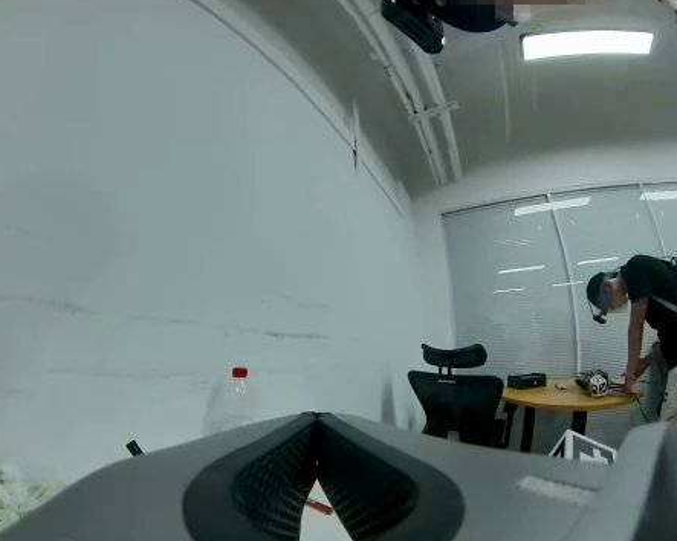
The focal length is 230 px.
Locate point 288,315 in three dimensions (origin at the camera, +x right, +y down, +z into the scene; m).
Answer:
(-0.147, 0.131, 0.652)

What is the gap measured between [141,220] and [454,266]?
227.4 cm

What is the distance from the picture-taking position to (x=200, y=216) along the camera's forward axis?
0.471m

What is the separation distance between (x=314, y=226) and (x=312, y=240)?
2.31 inches

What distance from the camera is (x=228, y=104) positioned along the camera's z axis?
581mm

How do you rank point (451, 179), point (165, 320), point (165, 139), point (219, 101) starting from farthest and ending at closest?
point (451, 179) → point (219, 101) → point (165, 139) → point (165, 320)

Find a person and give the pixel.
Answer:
(654, 324)

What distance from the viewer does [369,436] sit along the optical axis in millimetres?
72

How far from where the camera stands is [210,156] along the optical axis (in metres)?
0.512

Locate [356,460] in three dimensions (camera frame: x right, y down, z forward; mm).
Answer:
(8, 67, 65)

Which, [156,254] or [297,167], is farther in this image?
[297,167]

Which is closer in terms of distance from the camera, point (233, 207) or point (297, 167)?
point (233, 207)

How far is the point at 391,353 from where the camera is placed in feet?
4.284

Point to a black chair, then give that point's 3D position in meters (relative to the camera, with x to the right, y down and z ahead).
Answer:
(456, 393), at (0.608, 0.594, 1.004)

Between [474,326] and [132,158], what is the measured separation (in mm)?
2311

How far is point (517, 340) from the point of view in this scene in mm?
1653

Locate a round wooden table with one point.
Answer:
(570, 398)

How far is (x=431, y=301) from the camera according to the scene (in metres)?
2.073

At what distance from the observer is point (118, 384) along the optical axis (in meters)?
0.259

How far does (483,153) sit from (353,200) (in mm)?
2014
